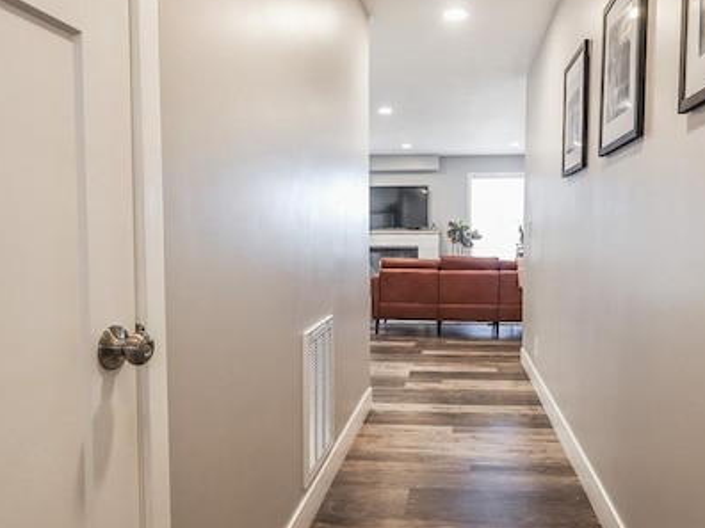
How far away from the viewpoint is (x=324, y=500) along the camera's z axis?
225 centimetres

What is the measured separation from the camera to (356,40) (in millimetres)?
2923

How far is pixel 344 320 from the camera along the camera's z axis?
266 centimetres

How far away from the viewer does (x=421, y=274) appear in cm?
574

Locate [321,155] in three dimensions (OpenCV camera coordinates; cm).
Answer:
(-12, -44, 220)

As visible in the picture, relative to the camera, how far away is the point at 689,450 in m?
1.19

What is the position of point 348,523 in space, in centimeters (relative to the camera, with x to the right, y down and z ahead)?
(-1, 100, 207)

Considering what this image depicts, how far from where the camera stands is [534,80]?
158 inches

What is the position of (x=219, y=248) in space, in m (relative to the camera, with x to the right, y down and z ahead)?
(-0.31, -0.04, 1.32)

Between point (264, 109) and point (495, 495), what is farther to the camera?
point (495, 495)

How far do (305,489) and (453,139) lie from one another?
670cm

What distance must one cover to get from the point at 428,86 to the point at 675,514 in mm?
4362

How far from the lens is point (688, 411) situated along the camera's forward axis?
1202 millimetres

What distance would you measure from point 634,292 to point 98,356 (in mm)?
1444

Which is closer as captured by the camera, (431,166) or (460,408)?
(460,408)

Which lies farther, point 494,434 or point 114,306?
point 494,434

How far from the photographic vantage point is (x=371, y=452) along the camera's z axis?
8.89 ft

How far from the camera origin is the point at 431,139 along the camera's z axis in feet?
26.1

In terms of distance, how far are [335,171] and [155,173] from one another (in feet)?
4.86

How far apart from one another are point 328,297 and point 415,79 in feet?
10.1

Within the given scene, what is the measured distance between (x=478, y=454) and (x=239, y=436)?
1575 millimetres

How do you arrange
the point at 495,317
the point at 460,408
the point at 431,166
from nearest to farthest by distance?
1. the point at 460,408
2. the point at 495,317
3. the point at 431,166

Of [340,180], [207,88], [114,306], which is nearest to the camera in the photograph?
[114,306]
